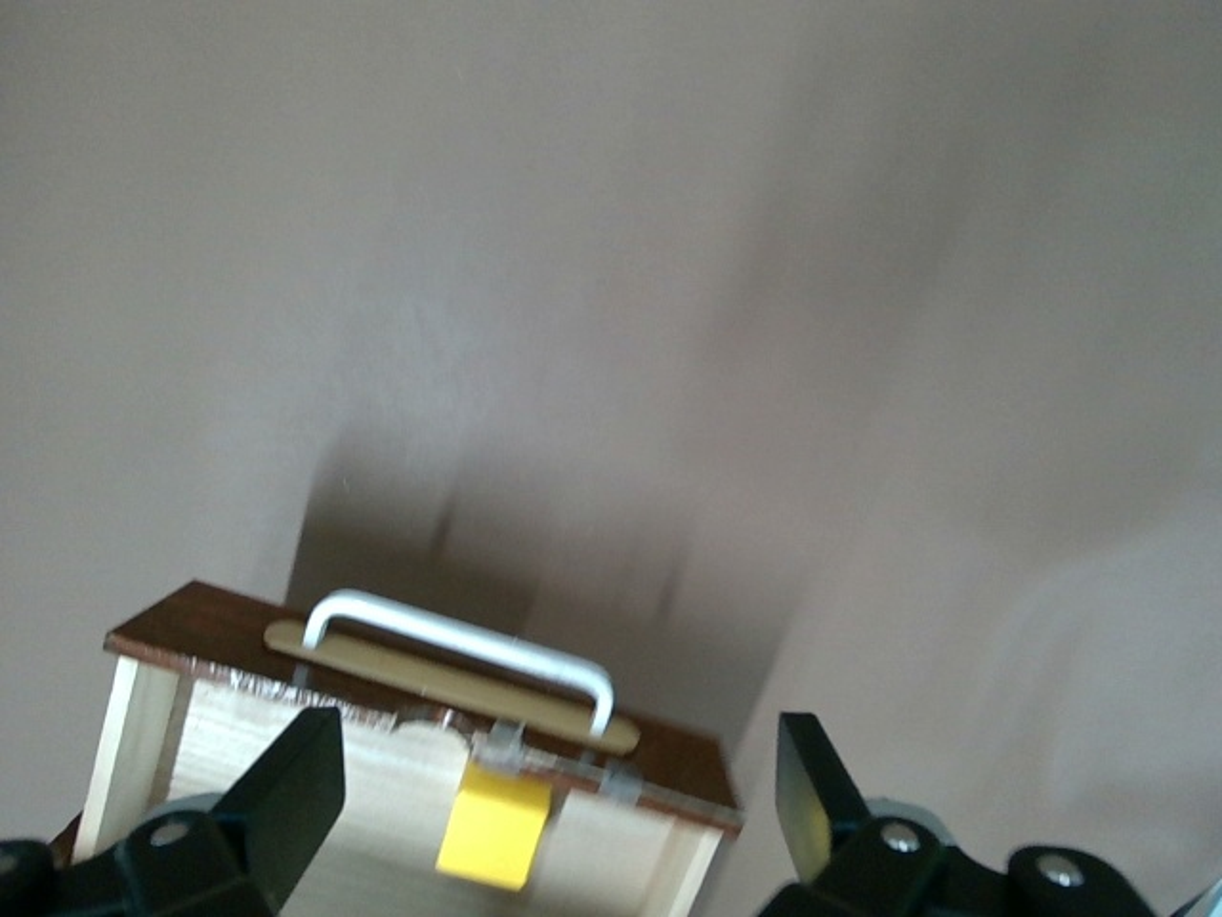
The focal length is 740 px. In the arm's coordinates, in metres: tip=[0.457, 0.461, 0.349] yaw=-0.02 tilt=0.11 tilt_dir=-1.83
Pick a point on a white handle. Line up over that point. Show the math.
White handle: at (545, 663)
Spot straight below the gripper: (608, 431)
Gap right in the picture ~ -0.031 m
Gap up in the picture ~ -0.097 m
Picture right, in the arm's axes = (cos(yaw), sin(yaw)) = (cos(-0.02), sin(-0.02)) = (1.000, -0.020)
Picture up, in the arm's axes = (-sin(yaw), cos(yaw)) = (0.020, 1.000)
Move = gap right * picture right + gap up * picture up = -0.031 * (1.000, -0.020) + (-0.097) * (0.020, 1.000) = (-0.033, -0.096) m
New position = tip + move = (0.457, 0.461) + (-0.033, -0.096) = (0.424, 0.365) m
Length of the move = sqrt((-0.033)**2 + (-0.096)**2) = 0.102 m
Lined up already (within 0.02 m)? 0.102 >= 0.02, so no
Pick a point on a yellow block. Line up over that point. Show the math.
Yellow block: at (499, 812)
Spot straight below the gripper: (608, 431)
Gap right in the picture ~ -0.056 m
Gap up in the picture ~ -0.177 m
Picture right, in the arm's axes = (cos(yaw), sin(yaw)) = (cos(-0.02), sin(-0.02)) = (1.000, -0.020)
Picture up, in the arm's axes = (-sin(yaw), cos(yaw)) = (0.020, 1.000)
Move = gap right * picture right + gap up * picture up = -0.056 * (1.000, -0.020) + (-0.177) * (0.020, 1.000) = (-0.060, -0.176) m
New position = tip + move = (0.457, 0.461) + (-0.060, -0.176) = (0.397, 0.285) m
Length of the move = sqrt((-0.060)**2 + (-0.176)**2) = 0.186 m
Lined up already (within 0.02 m)? 0.186 >= 0.02, so no
